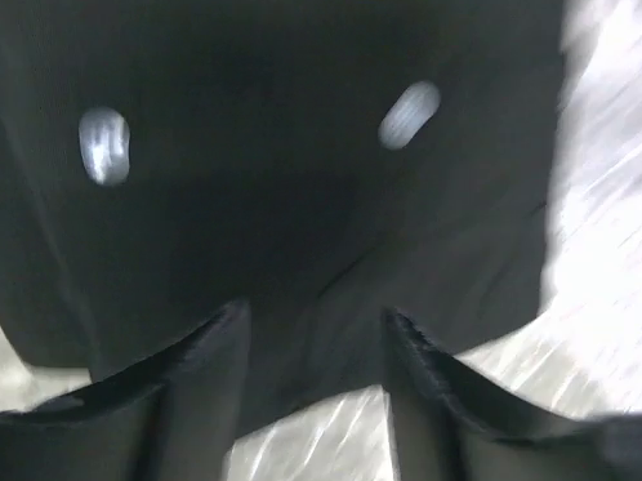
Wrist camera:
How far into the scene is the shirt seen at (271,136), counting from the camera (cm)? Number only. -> 17.1
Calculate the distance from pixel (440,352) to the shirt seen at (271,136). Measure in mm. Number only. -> 98
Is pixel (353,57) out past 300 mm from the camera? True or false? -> False.
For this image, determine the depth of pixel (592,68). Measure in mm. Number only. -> 252
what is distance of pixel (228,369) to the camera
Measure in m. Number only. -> 0.120
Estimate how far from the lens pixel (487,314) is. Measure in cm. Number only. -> 26.1
